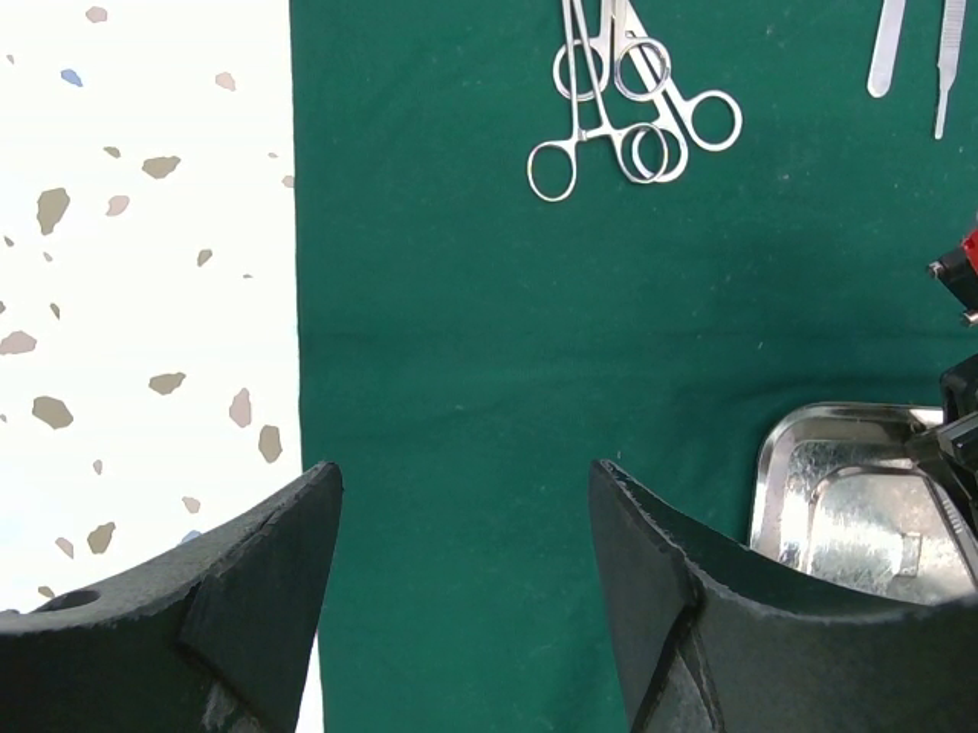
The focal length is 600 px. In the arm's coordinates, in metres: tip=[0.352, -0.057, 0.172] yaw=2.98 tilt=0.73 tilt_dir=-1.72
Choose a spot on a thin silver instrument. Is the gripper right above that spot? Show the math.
Thin silver instrument: at (880, 57)
Going straight down, the gripper lands at: (480, 386)
Error right in the picture ≈ 0.192 m
Error up in the picture ≈ 0.163 m
Picture right, in the arm's axes = (cos(yaw), sin(yaw)) = (cos(2.98), sin(2.98)) = (-0.987, 0.161)
Picture up, in the arm's axes = (-sin(yaw), cos(yaw)) = (-0.161, -0.987)
Move = error right · picture right + error up · picture up = 0.192 · (-0.987, 0.161) + 0.163 · (-0.161, -0.987) = (-0.216, -0.130) m
New position = tip + move = (0.352, -0.057) + (-0.216, -0.130) = (0.136, -0.187) m
Distance to move = √((-0.216)² + (-0.130)²) = 0.252 m
Lined up (within 0.02 m)? 0.252 ≥ 0.02, so no
